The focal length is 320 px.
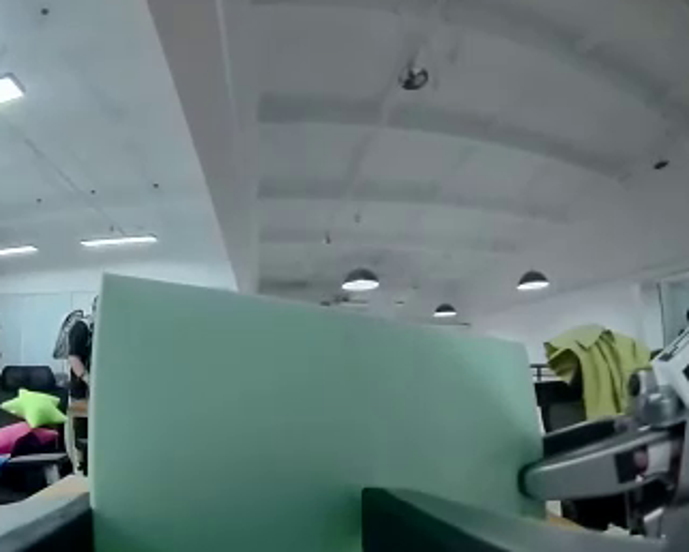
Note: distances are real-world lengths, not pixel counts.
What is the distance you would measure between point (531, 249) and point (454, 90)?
4.369 m

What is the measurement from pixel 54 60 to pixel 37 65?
6.92 inches

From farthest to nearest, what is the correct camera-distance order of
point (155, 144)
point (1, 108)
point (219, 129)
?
point (155, 144)
point (1, 108)
point (219, 129)

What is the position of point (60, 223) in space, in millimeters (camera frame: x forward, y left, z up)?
(4312, 4842, 1173)

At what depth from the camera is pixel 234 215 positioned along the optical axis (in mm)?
2343

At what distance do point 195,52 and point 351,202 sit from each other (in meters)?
4.337

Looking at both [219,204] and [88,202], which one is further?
[88,202]

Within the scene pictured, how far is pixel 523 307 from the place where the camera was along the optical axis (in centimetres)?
675.3

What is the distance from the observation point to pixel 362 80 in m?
3.122

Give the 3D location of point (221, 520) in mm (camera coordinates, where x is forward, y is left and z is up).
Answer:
(63, 28, -63)

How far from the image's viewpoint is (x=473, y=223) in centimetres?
607.9

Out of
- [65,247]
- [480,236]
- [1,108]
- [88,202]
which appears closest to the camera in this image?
[1,108]

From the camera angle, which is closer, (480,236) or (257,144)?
(257,144)

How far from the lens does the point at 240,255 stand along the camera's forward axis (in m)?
3.284

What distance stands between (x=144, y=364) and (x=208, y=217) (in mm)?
5834

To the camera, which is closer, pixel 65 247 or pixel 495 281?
pixel 65 247

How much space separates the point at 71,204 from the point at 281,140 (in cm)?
349.6

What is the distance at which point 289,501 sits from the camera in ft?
0.254

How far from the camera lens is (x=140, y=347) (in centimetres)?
7.3

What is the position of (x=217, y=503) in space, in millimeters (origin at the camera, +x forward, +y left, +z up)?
(65, 30, -58)

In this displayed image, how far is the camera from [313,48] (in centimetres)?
265.7

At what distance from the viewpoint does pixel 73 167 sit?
3267 millimetres

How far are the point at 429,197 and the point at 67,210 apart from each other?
583.4 cm
